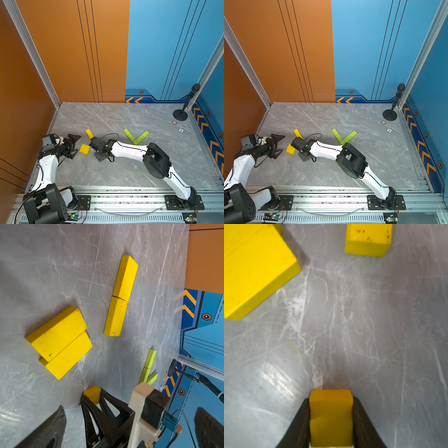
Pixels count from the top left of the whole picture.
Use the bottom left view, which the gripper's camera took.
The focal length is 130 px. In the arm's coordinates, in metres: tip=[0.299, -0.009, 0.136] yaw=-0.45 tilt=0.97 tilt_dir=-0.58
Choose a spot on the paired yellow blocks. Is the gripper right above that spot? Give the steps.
Paired yellow blocks: pixel (58, 341)
Where the gripper would land: (51, 357)
Offset right in the image ≈ 0.013 m
Offset up in the image ≈ 0.013 m
Image right, in the arm's axes = (cos(yaw), sin(yaw)) = (cos(-0.45), sin(-0.45)) = (0.900, -0.435)
Image up, in the arm's axes = (-sin(yaw), cos(yaw)) = (0.435, 0.900)
Move = offset right * image right + offset up * image up = 0.013 * (0.900, -0.435) + 0.013 * (0.435, 0.900) = (0.017, 0.006) m
Goal = tip + move = (0.299, -0.009) + (0.017, 0.006) = (0.316, -0.003) m
Distance to move = sqrt(0.017^2 + 0.006^2) = 0.018 m
Lined up (within 0.02 m)? 0.018 < 0.02, so yes
